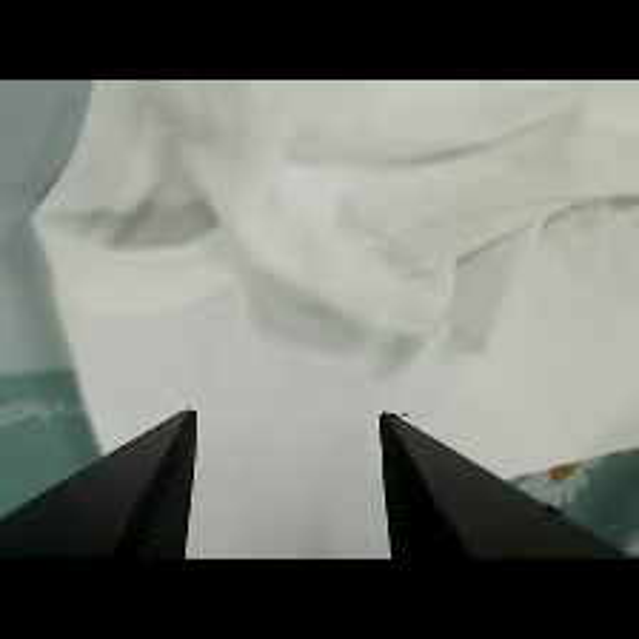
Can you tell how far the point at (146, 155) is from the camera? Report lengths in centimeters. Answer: Close to 24.6 centimeters.
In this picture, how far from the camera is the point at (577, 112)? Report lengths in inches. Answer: Close to 14.6 inches.
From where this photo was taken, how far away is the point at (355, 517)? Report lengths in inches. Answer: Roughly 16.5 inches.
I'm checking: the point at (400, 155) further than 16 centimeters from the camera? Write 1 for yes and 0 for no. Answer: 1
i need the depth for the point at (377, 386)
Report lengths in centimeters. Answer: About 37.7 centimeters.
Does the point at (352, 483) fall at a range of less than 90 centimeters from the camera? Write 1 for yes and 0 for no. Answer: 1
